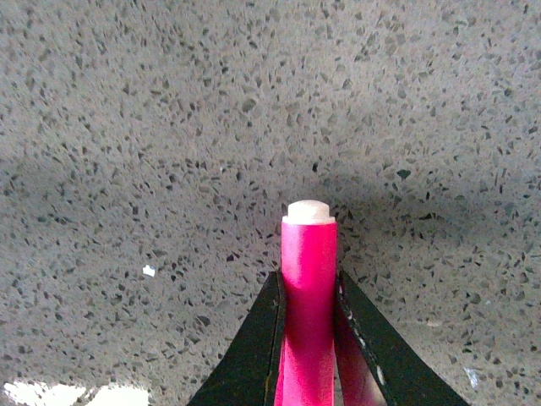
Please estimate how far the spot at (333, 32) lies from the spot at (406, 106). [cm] About 3.1 centimeters.
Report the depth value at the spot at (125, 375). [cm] It's roughly 11.3 centimeters from the lens.
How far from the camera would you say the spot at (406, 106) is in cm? Around 10.1 centimeters.
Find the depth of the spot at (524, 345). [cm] 10.2 centimeters.
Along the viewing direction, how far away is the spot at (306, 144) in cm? Roughly 10.4 centimeters.
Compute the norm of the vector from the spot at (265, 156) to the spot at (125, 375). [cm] It's about 8.8 centimeters.
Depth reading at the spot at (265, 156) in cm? Maybe 10.5 centimeters.
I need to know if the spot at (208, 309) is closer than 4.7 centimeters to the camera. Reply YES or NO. NO
